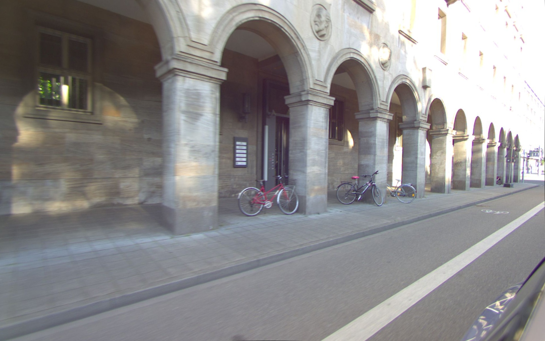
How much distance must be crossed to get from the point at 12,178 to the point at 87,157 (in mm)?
1509

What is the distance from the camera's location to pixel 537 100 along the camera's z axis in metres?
78.9

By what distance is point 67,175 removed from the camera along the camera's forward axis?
697cm

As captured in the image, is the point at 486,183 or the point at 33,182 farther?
the point at 486,183

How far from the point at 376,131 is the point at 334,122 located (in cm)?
399

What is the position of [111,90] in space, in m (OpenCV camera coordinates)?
(-4.22, -1.97, 7.55)

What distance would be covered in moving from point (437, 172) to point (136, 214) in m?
14.8

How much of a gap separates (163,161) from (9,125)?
148 inches

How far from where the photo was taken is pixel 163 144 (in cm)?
568

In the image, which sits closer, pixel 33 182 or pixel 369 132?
pixel 33 182

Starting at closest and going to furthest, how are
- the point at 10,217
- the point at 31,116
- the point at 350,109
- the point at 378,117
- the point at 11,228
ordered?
the point at 11,228 → the point at 10,217 → the point at 31,116 → the point at 378,117 → the point at 350,109

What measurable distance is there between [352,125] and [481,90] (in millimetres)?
10310

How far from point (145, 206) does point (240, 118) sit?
14.4ft

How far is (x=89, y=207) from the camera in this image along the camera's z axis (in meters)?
7.28

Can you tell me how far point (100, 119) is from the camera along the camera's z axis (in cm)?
735

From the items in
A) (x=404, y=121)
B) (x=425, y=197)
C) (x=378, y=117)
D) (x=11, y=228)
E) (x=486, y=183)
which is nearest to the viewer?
(x=11, y=228)

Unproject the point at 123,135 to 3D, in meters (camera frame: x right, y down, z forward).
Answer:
(-3.99, -0.83, 7.76)

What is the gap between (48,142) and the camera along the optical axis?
6709mm

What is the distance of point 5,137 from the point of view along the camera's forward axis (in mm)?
6233

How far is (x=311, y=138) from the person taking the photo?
7662mm

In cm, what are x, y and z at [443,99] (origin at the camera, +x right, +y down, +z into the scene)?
(871, -326, 1403)

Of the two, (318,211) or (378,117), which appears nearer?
(318,211)

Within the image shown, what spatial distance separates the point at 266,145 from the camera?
35.8ft
